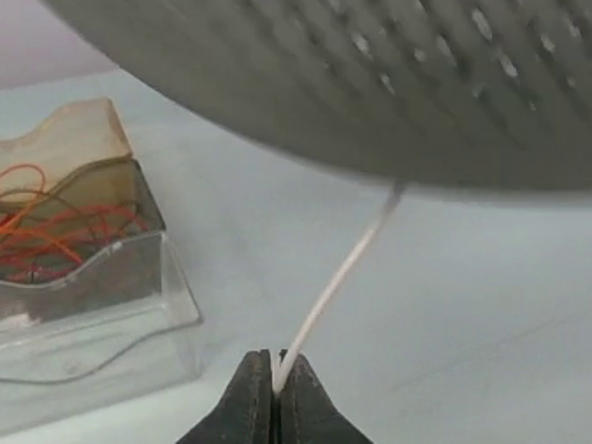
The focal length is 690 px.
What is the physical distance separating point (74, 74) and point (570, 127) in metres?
0.717

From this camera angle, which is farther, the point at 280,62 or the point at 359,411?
the point at 359,411

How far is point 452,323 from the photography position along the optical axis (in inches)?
19.55

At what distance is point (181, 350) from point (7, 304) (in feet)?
0.394

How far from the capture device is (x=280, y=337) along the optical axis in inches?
18.68

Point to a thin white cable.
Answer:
(332, 286)

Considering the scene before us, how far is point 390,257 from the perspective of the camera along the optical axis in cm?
54.3

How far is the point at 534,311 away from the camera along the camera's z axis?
0.512 m

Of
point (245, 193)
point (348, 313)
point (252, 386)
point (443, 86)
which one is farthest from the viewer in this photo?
point (245, 193)

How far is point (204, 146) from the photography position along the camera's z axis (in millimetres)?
627

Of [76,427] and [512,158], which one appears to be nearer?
[512,158]

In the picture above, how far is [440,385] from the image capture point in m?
0.456

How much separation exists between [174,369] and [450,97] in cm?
38.0

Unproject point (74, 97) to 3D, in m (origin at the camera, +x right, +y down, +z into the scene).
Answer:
(-0.213, -0.119, 0.669)

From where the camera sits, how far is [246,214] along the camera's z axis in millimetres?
565

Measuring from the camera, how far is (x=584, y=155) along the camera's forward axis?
0.321 feet

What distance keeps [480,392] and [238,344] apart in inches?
6.56

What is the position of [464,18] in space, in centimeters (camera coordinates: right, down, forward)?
(2.2, -2.6, 9.2)
